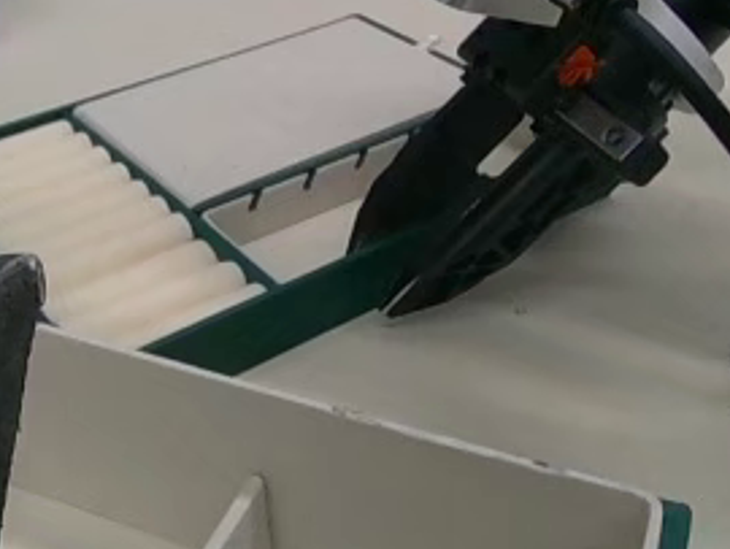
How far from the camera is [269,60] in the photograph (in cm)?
45.6

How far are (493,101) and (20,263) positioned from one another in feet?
0.752

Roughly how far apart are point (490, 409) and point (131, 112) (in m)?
0.203

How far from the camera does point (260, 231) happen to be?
0.371 meters

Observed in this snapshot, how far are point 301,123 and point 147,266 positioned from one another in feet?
0.319

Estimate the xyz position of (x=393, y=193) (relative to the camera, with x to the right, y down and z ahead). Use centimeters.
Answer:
(0.9, -2.6, 33.2)

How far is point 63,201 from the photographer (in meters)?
0.372

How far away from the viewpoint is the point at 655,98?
284mm

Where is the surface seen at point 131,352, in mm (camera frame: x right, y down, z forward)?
(-52, 17, 236)

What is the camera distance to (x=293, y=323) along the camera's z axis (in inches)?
12.41

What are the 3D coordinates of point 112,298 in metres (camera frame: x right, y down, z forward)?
(-0.078, 0.007, 0.329)

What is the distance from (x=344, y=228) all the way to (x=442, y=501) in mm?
168

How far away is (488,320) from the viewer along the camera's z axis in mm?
331

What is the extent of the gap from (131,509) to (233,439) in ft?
0.135

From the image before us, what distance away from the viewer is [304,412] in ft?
0.736

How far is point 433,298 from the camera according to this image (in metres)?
0.331

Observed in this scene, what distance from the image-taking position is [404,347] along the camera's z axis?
321 millimetres

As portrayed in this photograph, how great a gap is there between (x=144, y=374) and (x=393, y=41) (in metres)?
0.272
